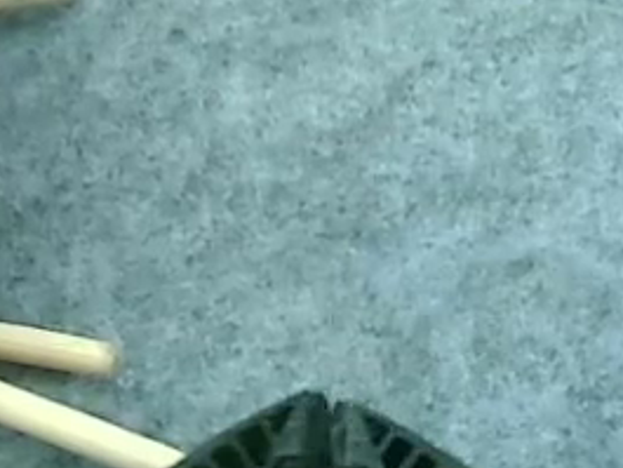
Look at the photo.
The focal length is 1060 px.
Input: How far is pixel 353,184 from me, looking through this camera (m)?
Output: 0.178 metres
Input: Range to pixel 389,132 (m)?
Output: 0.180 metres
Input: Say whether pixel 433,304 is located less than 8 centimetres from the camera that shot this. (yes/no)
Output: no
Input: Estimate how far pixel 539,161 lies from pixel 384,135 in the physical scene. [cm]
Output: 2.7 centimetres
